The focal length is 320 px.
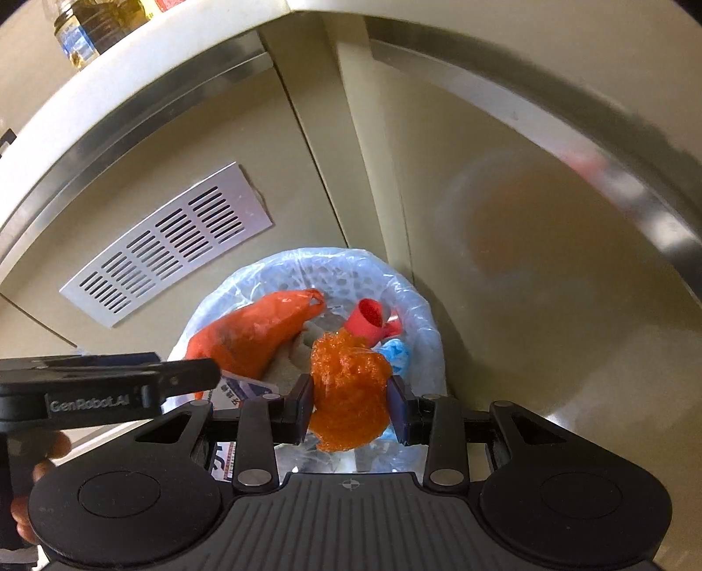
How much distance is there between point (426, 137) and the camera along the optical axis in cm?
15.9

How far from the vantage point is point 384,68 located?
5.98 inches

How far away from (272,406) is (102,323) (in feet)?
1.071

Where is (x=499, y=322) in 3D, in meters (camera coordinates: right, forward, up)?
(0.093, 0.187, -0.011)

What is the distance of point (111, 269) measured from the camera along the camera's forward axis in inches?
10.22

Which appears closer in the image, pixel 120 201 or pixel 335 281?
pixel 120 201

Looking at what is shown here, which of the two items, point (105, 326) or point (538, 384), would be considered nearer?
point (538, 384)

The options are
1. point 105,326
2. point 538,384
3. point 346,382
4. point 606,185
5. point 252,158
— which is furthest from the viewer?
point 105,326

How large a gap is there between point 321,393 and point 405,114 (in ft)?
0.512

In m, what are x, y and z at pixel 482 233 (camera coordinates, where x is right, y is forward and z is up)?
(0.070, 0.158, 0.037)

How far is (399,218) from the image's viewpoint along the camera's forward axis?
0.289m

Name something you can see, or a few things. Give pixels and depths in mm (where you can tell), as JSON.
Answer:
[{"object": "crumpled orange net", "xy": [349, 395]}, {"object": "blue wrapper", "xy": [394, 354]}, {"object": "red cup", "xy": [368, 321], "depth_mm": 274}, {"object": "clear liner", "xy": [228, 299]}, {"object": "bin", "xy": [431, 338], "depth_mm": 242}]

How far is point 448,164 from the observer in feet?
0.505

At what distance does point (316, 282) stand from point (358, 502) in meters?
0.286

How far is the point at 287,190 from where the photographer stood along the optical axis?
289 millimetres

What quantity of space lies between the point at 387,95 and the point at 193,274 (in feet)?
0.830

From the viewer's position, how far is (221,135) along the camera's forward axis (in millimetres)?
221

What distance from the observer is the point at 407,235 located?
293mm
